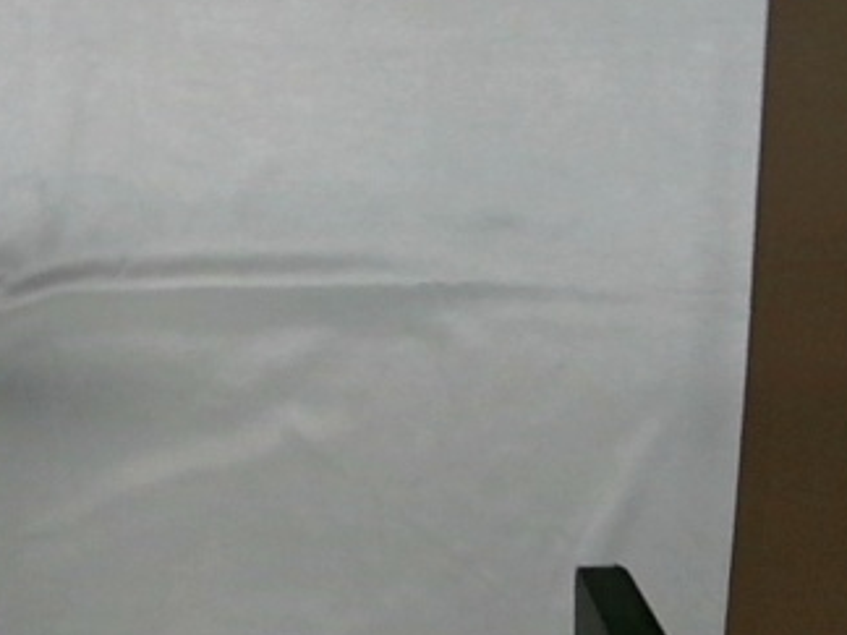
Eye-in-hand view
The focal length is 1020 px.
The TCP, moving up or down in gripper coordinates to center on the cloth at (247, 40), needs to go 4.3 in up.
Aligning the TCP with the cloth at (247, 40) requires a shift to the left.
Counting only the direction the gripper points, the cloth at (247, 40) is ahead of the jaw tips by 15.5 in.
